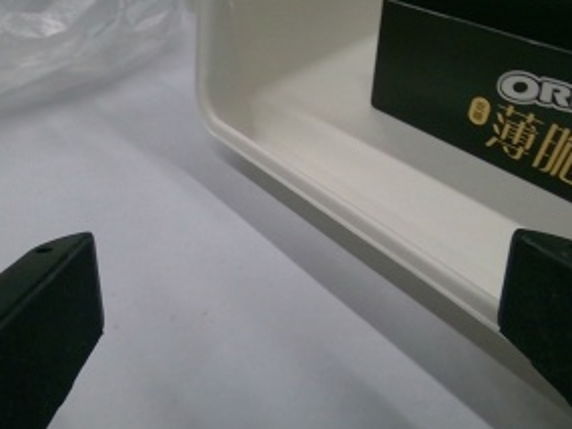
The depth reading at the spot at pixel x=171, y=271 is 6 inches.
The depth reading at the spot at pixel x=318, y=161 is 8 inches.
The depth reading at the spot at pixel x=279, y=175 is 6 inches.
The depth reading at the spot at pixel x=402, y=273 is 6 inches.
